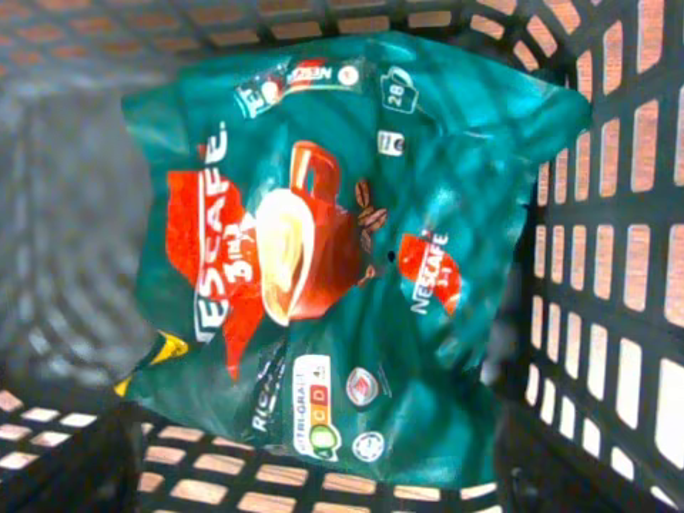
[INFO] pixel <566, 99> z distance from camera: 181 millimeters
[INFO] pixel <44, 432> z distance from camera: 269 millimeters
[INFO] pixel <654, 185> z distance from camera: 133 millimeters
[INFO] pixel <559, 312> z distance from camera: 200 millimeters
[INFO] pixel <552, 465> z distance from camera: 73 millimeters
[INFO] pixel <101, 299> z distance from camera: 301 millimeters
[INFO] 3D dist pixel <535, 478> to pixel <44, 432>: 293 millimeters
